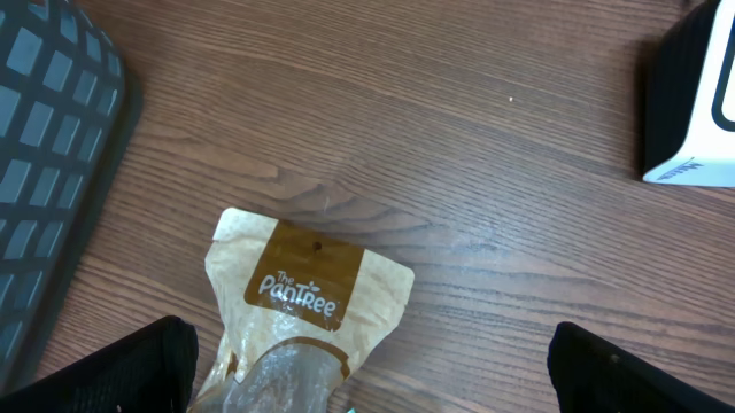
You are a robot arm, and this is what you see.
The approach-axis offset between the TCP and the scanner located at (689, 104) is 17.3 centimeters.
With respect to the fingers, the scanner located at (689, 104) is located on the right.
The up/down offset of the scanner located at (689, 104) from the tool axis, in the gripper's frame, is 2.7 centimeters up.
